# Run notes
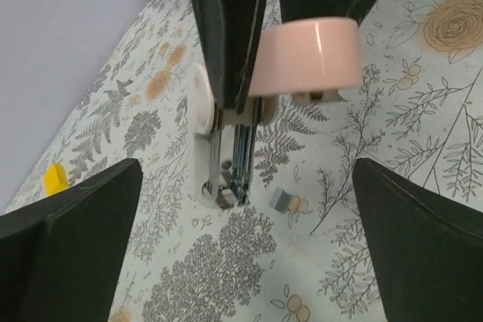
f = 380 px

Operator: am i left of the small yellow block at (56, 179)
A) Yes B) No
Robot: B) No
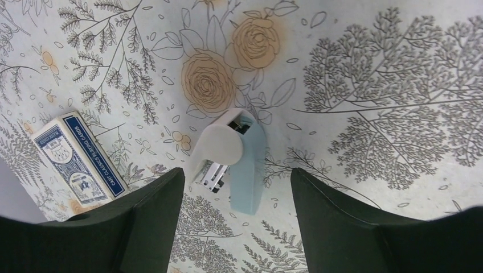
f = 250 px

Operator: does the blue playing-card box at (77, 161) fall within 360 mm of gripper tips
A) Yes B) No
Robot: A) Yes
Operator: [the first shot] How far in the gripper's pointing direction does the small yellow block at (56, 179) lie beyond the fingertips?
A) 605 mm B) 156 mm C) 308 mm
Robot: B) 156 mm
